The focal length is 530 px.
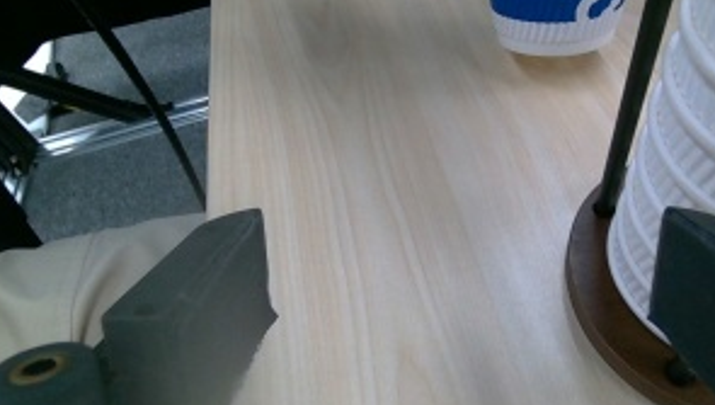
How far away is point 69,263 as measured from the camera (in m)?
0.33

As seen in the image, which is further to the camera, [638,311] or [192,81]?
[192,81]

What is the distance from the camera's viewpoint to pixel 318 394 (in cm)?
18.2

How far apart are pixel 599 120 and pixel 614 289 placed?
3.82 inches

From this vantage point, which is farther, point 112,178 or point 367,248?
point 112,178

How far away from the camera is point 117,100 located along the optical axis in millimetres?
1347

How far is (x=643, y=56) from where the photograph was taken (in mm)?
136

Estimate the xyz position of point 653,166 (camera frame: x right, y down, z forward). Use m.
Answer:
(0.078, -0.010, 0.131)

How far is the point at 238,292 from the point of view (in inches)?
3.31

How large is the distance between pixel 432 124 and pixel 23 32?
1.47m

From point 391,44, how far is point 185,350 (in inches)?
10.10

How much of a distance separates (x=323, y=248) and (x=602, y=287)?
0.11 metres

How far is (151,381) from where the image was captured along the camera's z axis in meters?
0.07

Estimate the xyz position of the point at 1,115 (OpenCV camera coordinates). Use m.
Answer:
(-0.800, -0.198, 1.279)

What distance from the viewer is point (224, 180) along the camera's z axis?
25.6 centimetres

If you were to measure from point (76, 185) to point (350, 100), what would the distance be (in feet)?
3.98

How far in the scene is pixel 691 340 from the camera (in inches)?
3.19

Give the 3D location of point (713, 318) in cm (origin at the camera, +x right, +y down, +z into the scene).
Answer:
(5.5, 1.8, 7.5)

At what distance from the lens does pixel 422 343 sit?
18.5 centimetres

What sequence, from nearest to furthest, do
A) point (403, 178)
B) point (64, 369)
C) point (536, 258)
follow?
point (64, 369)
point (536, 258)
point (403, 178)

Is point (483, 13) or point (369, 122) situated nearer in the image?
point (369, 122)

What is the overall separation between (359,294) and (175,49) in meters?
1.54

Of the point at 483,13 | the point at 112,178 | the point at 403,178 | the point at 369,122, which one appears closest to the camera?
the point at 403,178
